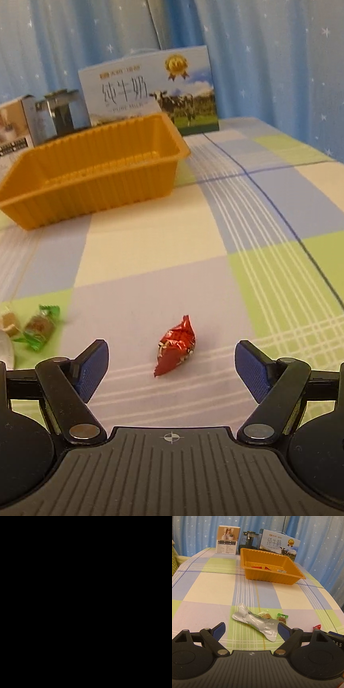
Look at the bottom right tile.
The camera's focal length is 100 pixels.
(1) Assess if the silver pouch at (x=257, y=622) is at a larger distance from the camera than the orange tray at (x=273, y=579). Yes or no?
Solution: no
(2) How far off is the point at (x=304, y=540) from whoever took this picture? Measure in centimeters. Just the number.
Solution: 68.8
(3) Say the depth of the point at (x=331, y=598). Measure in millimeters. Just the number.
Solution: 446
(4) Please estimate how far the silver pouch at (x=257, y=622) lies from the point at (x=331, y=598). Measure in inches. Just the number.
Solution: 19.0
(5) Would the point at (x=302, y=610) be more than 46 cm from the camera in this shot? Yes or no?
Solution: no
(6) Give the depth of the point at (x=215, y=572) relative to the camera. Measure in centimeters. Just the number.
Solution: 36.1
